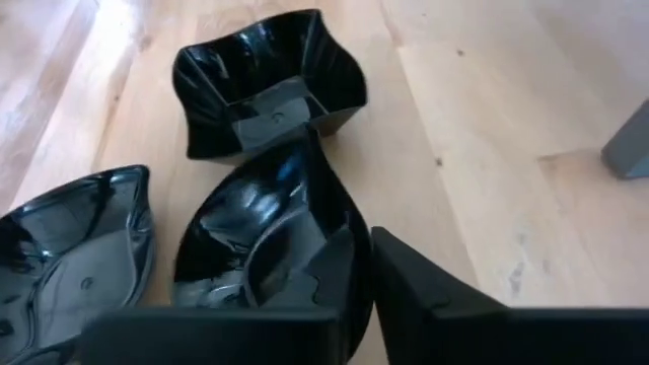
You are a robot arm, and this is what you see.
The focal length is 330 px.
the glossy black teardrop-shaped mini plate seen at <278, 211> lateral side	left
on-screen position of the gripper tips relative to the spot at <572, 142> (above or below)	below
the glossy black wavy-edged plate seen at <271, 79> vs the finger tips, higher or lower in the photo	higher
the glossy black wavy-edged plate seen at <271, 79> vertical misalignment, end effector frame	0.05 m up
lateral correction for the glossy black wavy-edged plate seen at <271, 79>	0.04 m to the left
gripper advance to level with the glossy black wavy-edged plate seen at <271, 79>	0.11 m
